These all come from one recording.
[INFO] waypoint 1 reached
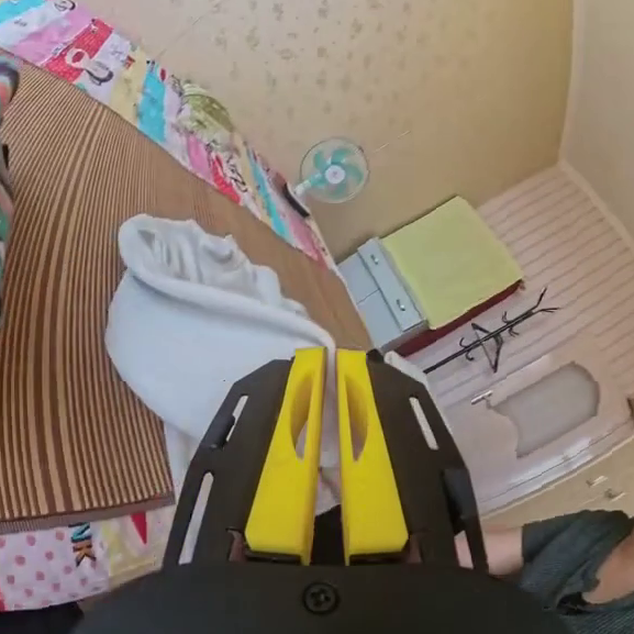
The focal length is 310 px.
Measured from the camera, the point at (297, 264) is 4.2 ft away.
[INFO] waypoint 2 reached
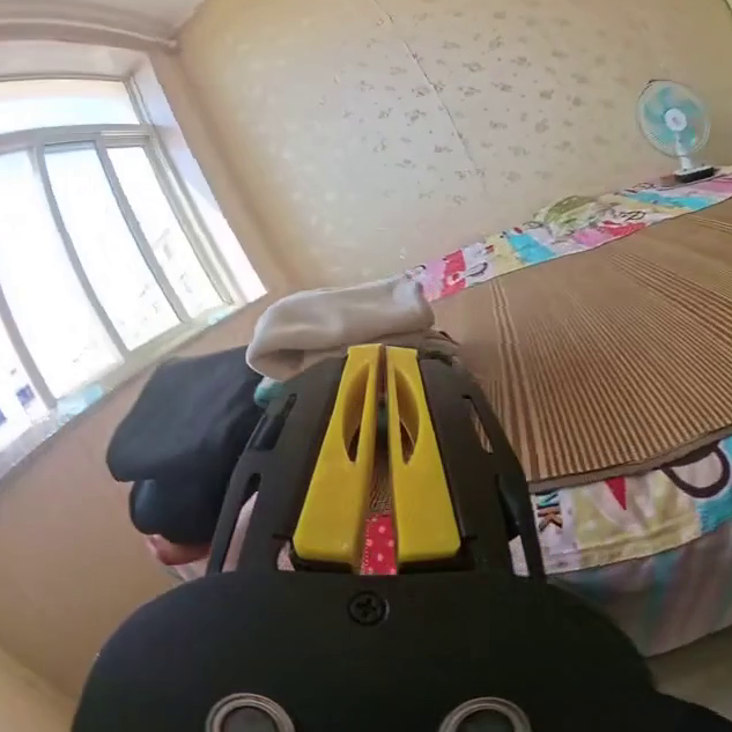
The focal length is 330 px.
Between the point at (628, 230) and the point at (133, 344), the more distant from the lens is the point at (133, 344).
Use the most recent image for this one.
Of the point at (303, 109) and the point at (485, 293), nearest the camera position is the point at (485, 293).
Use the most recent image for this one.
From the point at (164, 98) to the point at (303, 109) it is 3.6 ft.
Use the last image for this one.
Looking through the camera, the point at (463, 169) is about 5.2 ft away.
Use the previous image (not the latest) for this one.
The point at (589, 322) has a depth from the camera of 7.6 ft.
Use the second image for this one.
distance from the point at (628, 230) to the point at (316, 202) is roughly 5.8 ft
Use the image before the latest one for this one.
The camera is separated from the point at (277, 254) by 3.8 ft.
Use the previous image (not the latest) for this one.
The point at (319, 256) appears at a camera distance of 5.4 ft.
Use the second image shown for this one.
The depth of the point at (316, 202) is 6.4 ft.
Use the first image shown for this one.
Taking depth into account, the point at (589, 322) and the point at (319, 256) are 8.9 ft apart.
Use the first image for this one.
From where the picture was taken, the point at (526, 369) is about 8.1 ft away.
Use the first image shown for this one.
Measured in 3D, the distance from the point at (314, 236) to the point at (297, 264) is 2.0 ft.
